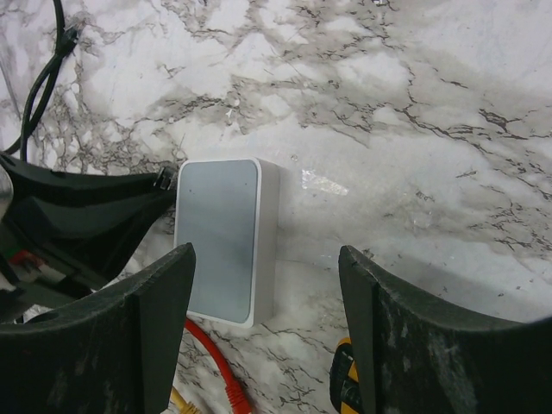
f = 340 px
* **which farther pixel 164,272 vs pixel 536,272:** Pixel 536,272.
* **pixel 301,109 z-depth:** 21.5 cm.
* **pixel 249,233 depth (from camera):** 20.2 cm.
* **pixel 265,132 distance to camera:** 22.8 cm.
* **viewer distance to pixel 294,23:** 22.1 cm.
* **pixel 81,272 z distance from camera:** 19.3 cm.
* **Euclidean distance pixel 294,23 to pixel 301,109:** 6.0 cm.
